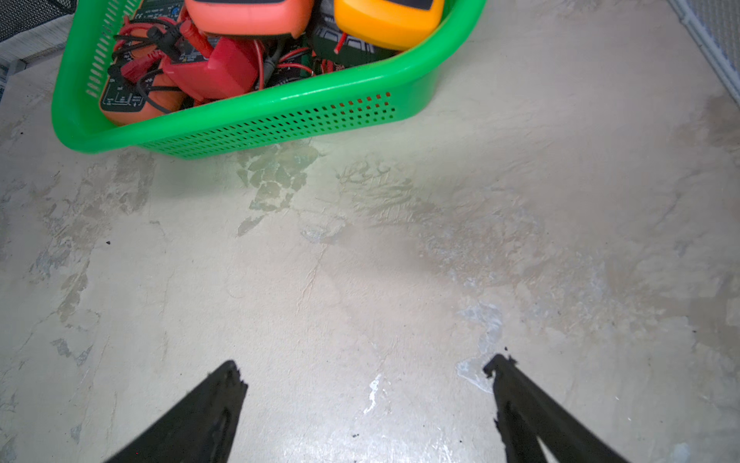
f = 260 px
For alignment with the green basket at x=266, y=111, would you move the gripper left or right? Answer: Confirmed: left.
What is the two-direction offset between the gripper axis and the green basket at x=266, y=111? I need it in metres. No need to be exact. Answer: To line the gripper up with the green basket at x=266, y=111 in its own frame, it should move 0.07 m to the left and 0.08 m up.
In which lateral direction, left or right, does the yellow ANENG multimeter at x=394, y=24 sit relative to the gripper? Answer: Right.
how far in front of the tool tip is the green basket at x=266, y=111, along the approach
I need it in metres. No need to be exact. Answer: The green basket at x=266, y=111: 0.13 m.
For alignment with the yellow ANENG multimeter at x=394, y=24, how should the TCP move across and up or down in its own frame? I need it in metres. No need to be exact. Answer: Move 0.02 m to the right and 0.12 m up.
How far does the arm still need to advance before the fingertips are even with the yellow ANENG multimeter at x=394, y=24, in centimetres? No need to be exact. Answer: Estimated 12 cm.
